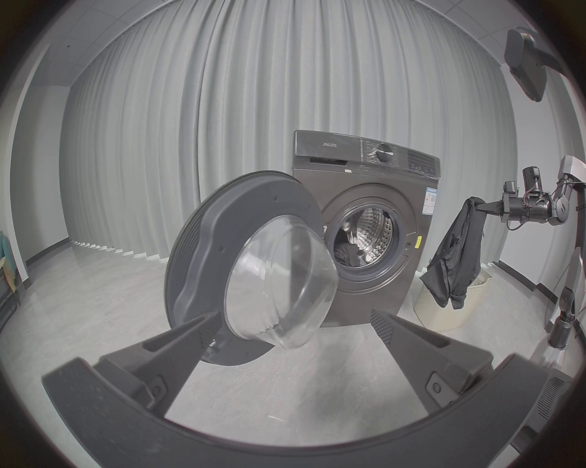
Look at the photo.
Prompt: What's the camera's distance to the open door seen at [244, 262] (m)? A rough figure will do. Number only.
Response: 0.24

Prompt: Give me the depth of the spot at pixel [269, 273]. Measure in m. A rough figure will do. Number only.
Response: 0.24

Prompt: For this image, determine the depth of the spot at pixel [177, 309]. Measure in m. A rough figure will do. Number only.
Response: 0.17

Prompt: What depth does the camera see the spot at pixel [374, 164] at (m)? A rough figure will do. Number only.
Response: 0.47

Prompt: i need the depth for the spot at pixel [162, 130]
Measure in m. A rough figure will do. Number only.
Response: 0.84

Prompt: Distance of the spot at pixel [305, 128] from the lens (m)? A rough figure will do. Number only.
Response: 0.89

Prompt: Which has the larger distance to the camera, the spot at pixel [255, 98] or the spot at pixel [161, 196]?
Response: spot at pixel [161, 196]

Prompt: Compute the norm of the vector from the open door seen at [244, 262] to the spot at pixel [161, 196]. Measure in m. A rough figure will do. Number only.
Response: 1.27

